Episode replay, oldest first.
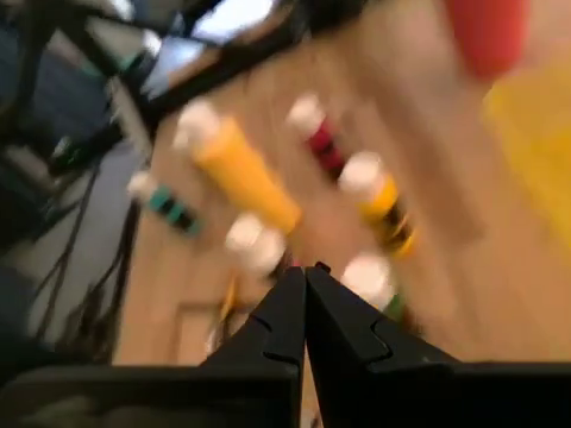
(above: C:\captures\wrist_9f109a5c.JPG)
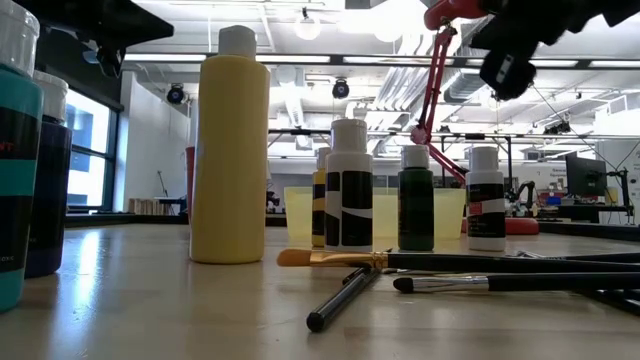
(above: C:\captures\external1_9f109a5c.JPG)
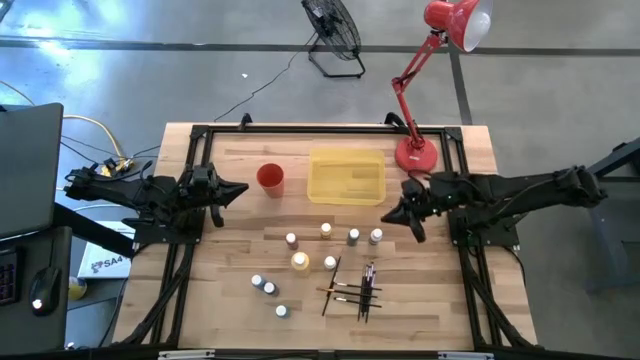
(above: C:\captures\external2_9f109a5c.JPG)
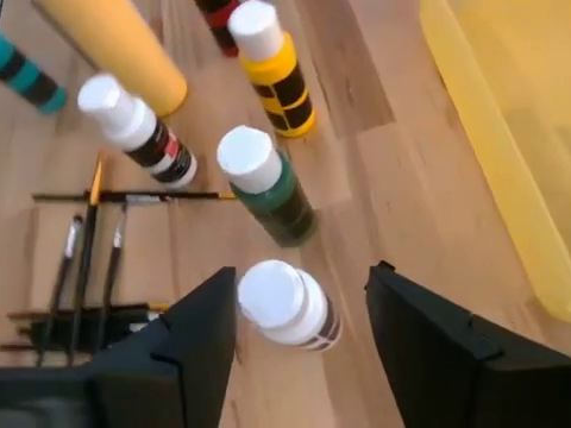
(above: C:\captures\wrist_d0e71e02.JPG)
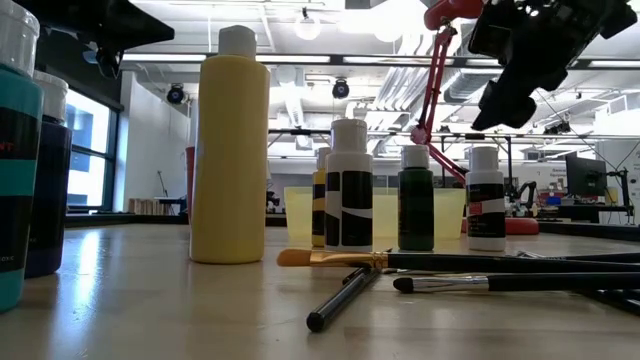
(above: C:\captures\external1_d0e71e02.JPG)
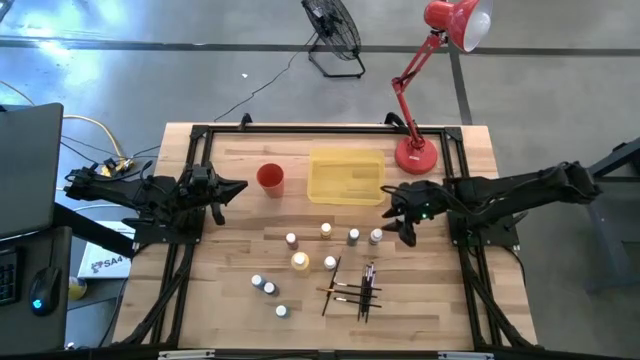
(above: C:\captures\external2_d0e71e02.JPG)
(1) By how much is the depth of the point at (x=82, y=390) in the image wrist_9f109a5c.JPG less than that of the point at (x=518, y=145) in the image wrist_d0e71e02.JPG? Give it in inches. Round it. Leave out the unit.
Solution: 8
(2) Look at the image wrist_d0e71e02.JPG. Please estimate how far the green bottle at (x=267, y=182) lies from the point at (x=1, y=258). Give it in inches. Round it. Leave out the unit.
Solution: 11
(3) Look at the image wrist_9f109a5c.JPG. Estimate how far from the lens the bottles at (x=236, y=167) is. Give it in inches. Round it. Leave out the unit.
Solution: 13
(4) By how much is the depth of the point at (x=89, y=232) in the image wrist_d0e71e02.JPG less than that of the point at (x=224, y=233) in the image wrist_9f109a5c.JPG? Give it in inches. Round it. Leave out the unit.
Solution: 6
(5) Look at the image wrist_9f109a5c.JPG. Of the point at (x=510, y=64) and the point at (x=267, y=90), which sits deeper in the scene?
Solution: point at (x=267, y=90)
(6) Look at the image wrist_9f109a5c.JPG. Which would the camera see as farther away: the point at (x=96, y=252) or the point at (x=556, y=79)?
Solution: point at (x=96, y=252)
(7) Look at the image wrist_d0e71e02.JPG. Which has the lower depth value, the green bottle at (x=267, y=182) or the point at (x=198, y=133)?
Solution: green bottle at (x=267, y=182)
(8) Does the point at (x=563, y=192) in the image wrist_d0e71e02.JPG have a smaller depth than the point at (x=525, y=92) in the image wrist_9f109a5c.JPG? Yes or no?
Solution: yes
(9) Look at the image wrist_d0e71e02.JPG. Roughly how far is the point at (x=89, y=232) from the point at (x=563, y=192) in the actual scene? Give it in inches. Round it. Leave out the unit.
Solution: 13
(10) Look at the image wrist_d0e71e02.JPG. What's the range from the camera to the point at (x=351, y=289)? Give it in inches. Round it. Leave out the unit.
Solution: 9
